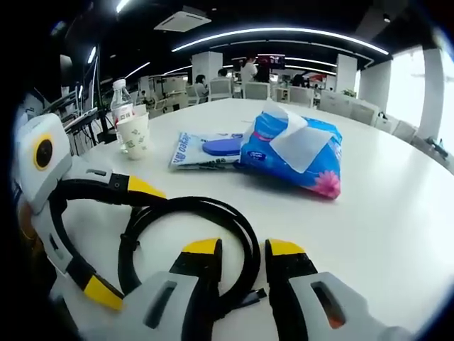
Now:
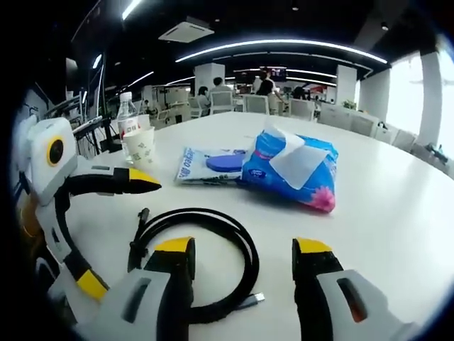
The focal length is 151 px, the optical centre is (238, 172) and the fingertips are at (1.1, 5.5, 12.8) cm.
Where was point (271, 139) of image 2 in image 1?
[271, 120]
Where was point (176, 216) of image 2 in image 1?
[171, 205]
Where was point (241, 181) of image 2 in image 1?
[239, 164]
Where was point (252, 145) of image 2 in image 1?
[251, 128]
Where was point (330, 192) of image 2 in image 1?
[336, 177]
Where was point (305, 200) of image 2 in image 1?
[308, 185]
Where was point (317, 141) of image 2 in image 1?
[320, 122]
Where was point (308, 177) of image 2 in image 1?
[312, 160]
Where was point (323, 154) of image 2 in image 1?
[328, 136]
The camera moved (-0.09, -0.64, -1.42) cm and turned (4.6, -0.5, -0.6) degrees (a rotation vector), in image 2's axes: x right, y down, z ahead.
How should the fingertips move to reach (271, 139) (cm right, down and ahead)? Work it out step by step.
In image 1: (271, 120)
Lens distortion: small
Without the rotation = (271, 120) rotated by (-4.6, 0.5, 0.6) degrees = (272, 133)
Disparity in y = 133 − 139 = -6 px, too small to triangulate
Depth ≈ 20.0 cm
Right of the camera ≈ 4.6 cm
Down from the camera ≈ -4.5 cm
Offset = (right, down, depth) − fingertips = (4.6, -4.5, 20.0) − (1.1, 5.5, 12.8) = (3.5, -10.0, 7.2) cm
Between the fingers? no
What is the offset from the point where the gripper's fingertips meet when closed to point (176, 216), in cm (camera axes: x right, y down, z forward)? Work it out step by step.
In image 1: (171, 205)
Lens distortion: small
Without the rotation = (171, 205) rotated by (-4.6, 0.5, 0.6) degrees = (171, 217)
Disparity in x = 171 − 176 = -5 px, too small to triangulate
Depth ≈ 16.3 cm
Right of the camera ≈ -7.4 cm
Down from the camera ≈ 5.2 cm
Offset = (right, down, depth) − fingertips = (-7.4, 5.2, 16.3) − (1.1, 5.5, 12.8) = (-8.5, -0.3, 3.5) cm
Between the fingers? no
